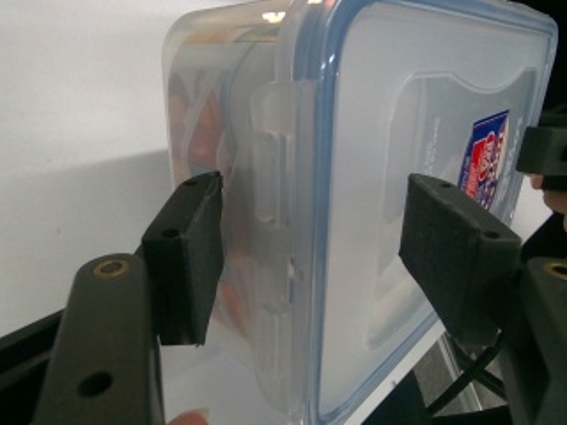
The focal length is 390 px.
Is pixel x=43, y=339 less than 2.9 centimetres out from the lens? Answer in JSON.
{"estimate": false}
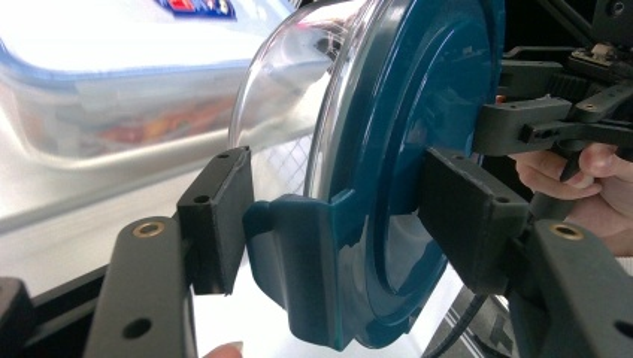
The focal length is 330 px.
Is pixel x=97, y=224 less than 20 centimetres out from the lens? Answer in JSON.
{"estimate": false}
